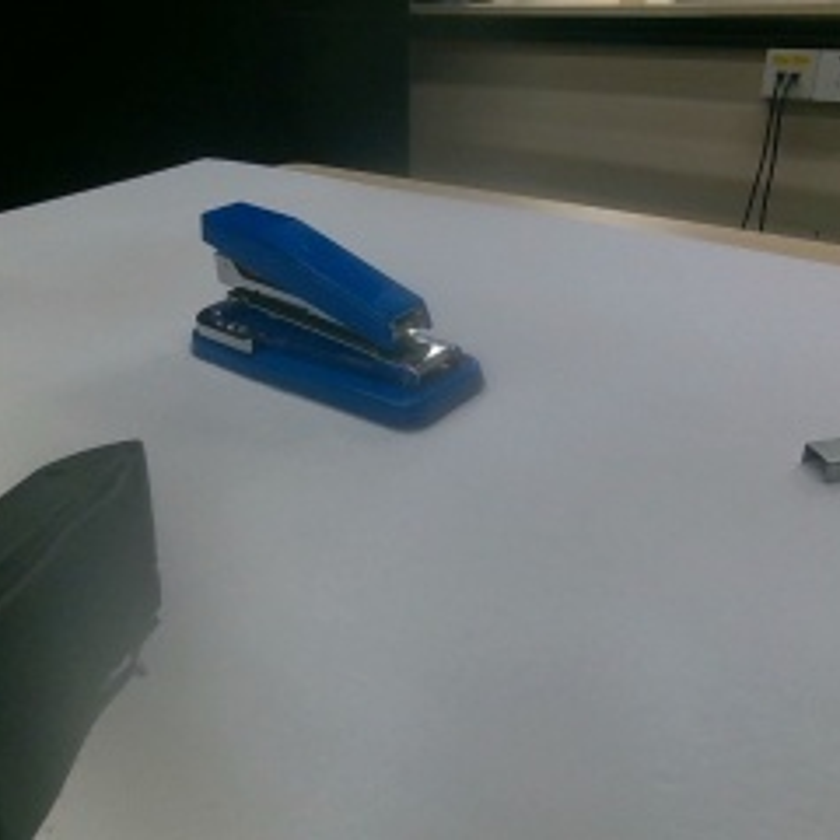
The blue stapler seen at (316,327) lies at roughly 30.3 centimetres from the camera.
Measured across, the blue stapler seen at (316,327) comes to 5.7 centimetres.
